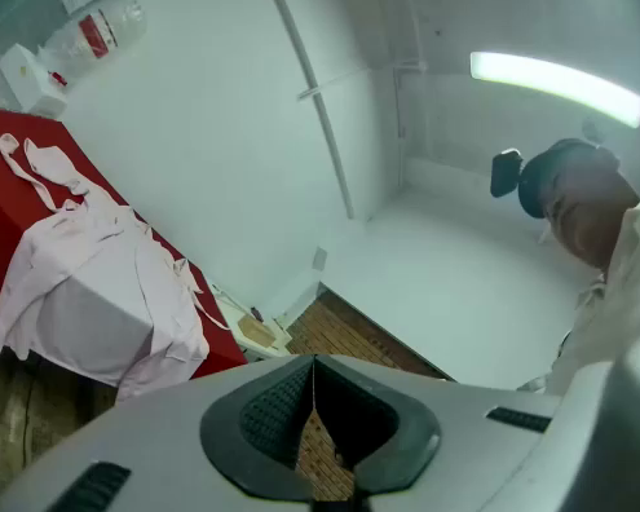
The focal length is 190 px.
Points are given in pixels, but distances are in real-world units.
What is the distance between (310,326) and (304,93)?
6.230 ft

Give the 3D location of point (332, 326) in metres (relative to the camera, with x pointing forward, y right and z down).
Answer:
(1.724, 0.122, 0.645)

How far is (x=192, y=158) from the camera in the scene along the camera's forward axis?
88.5 cm

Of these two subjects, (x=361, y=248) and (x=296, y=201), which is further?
(x=361, y=248)

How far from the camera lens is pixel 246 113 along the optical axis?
958 mm

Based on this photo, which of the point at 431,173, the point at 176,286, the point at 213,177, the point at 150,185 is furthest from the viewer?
the point at 431,173

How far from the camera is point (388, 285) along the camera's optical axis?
1.645m

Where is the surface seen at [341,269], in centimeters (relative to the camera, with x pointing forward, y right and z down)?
(188.9, 21.4, 13.2)

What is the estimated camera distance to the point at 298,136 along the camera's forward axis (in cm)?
124.7

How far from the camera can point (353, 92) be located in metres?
1.286

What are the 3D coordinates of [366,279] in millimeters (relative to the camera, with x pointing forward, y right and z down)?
(1738, 421, 215)

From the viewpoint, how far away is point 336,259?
1.956 metres

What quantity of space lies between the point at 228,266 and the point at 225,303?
0.326m

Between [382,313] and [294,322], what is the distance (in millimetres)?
852

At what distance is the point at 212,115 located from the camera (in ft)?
2.779

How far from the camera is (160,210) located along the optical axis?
2.895ft

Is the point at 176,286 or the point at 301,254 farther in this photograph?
the point at 301,254

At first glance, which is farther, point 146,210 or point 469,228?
point 469,228

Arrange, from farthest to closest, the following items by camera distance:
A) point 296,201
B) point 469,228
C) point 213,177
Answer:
point 469,228, point 296,201, point 213,177

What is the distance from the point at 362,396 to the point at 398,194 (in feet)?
8.521

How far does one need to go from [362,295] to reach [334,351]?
540mm

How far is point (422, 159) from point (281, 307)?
2180 millimetres

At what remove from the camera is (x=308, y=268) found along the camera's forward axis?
1937mm
